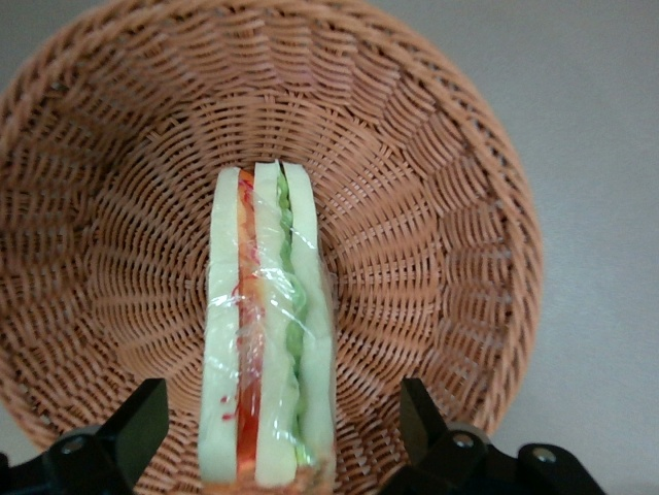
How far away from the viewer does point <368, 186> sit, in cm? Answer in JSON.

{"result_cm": 22.4}

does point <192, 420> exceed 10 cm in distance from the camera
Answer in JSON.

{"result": true}

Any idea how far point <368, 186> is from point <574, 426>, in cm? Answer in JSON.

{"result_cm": 20.4}

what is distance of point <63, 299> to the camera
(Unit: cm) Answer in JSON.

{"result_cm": 23.7}

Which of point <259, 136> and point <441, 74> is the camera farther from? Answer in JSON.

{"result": "point <259, 136>"}

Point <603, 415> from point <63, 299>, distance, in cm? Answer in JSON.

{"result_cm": 34.3}

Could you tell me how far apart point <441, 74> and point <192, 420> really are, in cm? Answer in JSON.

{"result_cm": 24.2}

